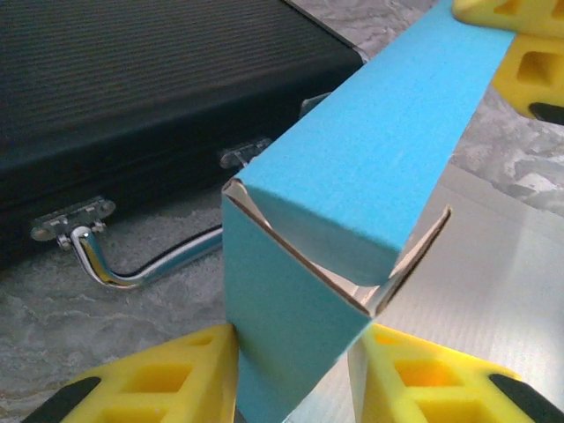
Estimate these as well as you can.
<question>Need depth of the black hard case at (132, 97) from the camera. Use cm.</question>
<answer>~16.1 cm.</answer>
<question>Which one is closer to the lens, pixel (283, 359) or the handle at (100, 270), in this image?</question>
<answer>Pixel (283, 359).</answer>
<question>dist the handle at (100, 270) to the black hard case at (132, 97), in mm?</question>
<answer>~81 mm.</answer>
